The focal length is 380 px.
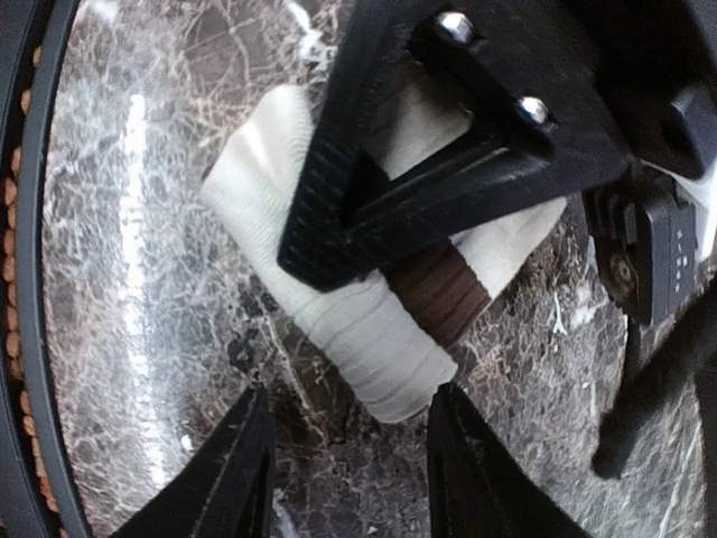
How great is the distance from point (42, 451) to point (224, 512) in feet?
0.29

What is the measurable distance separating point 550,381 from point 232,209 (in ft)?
0.43

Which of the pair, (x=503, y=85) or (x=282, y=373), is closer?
(x=503, y=85)

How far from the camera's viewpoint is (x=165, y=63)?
99 millimetres

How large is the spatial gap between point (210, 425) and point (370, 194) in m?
0.08

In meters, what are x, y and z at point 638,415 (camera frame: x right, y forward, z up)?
(0.154, 0.153, -0.077)

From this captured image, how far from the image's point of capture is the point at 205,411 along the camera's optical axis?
10.2cm

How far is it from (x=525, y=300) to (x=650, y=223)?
5.7cm

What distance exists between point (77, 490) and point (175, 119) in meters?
0.12

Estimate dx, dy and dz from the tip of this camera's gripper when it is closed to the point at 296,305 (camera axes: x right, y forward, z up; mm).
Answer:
(-14, 15, 21)

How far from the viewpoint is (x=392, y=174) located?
9.9 cm

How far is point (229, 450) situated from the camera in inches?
2.15

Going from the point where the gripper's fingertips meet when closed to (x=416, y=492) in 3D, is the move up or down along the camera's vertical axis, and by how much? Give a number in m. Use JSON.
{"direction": "down", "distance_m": 0.048}

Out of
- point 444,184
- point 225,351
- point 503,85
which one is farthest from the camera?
point 225,351

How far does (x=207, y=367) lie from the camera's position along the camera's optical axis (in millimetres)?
102

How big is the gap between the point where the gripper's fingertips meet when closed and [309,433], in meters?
0.04

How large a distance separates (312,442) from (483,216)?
0.268ft

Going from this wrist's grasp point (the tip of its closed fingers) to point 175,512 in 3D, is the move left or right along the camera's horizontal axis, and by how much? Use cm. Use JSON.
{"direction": "left", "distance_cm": 2.4}

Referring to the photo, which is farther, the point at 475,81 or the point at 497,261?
the point at 497,261

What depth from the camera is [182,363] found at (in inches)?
3.94

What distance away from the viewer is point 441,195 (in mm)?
79

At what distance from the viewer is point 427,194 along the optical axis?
0.08 metres

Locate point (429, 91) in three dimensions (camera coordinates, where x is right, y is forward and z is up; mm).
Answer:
(23, 96, 49)

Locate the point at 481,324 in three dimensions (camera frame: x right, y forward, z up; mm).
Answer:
(46, 125, -19)

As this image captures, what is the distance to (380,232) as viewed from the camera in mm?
82

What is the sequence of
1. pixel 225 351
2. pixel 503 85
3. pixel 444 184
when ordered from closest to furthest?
1. pixel 503 85
2. pixel 444 184
3. pixel 225 351
